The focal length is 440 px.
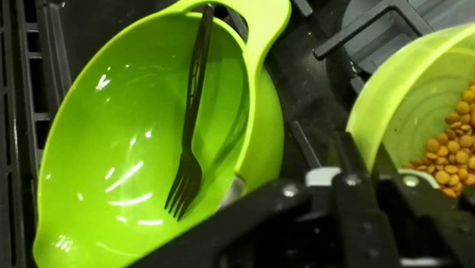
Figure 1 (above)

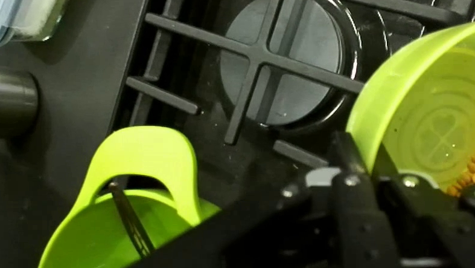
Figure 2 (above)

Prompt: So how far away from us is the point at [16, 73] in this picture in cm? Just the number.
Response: 49.0

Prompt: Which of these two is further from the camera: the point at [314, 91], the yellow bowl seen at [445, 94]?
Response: point at [314, 91]

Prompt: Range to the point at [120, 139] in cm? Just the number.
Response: 29.5

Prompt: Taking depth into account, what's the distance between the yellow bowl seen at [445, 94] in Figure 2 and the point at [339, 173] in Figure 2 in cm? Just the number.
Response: 9.0

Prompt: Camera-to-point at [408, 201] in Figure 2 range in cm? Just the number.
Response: 11.5

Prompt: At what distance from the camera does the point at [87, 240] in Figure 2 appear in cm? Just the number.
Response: 32.3

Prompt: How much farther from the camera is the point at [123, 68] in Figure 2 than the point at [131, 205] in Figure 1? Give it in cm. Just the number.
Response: 7.5

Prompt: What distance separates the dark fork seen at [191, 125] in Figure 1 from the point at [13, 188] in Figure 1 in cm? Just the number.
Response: 27.6

